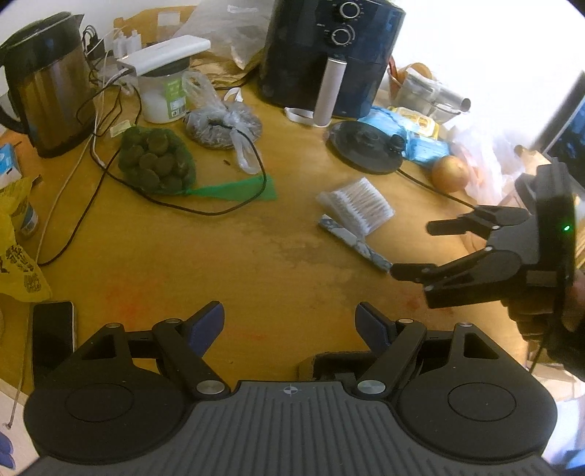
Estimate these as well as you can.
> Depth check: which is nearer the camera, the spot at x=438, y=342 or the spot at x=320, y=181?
The spot at x=438, y=342 is nearer.
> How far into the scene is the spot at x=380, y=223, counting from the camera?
Estimated at 38.9 cm.
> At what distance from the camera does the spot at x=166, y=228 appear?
Roughly 32.9 cm from the viewpoint.
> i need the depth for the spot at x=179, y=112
43.2 cm.
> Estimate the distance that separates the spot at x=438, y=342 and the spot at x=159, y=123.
53.0 cm
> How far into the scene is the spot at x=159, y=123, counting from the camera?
The camera is 43.4 cm from the spot at x=159, y=123.
